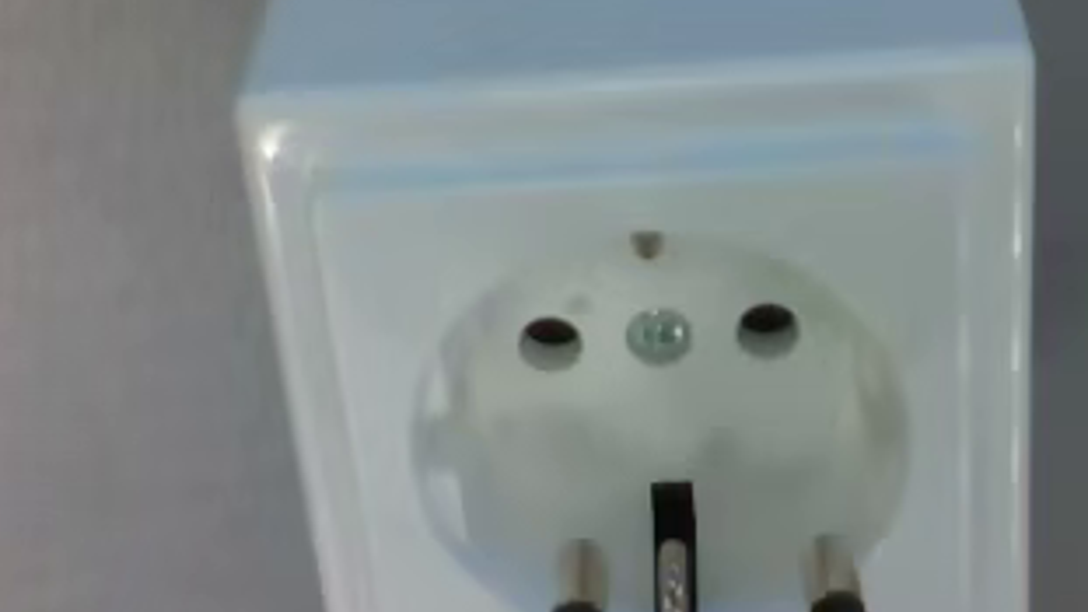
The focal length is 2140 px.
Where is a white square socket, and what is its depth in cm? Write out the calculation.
Position in the image: (638, 162)
Opposite edges: (270, 301), (1032, 260)
Size in pixels = √((1032 - 270)² + (301 - 260)²) = 763 px
Real size ≈ 5.9 cm
Distance from the camera = focal length · real size / size in pixels = 2140 · 5.9 / 763 = 16.5 cm
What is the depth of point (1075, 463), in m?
0.23
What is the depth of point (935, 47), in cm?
16.1
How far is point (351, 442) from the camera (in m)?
0.17
